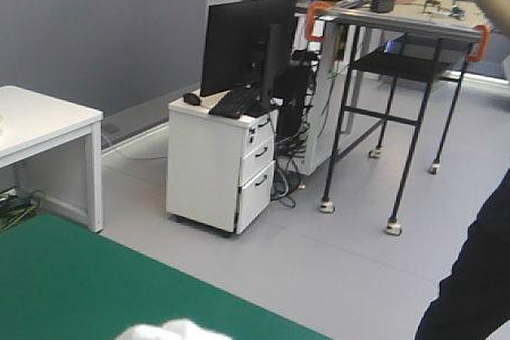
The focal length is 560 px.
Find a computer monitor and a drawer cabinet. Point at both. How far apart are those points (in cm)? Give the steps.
Computer monitor: at (247, 40), depth: about 252.0 cm
Drawer cabinet: at (218, 158), depth: about 250.3 cm
Difference across the image: about 54.4 cm
Depth difference = 252.0 - 250.3 = 1.7 cm
Distance = sqrt(difference across the image^2 + depth difference^2) = sqrt(54.4^2 + 1.7^2) = 54.4 cm
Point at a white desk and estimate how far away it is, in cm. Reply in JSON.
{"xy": [30, 114], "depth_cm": 233.3}
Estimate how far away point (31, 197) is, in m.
2.85
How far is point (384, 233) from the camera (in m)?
2.85
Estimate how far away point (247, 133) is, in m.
2.38
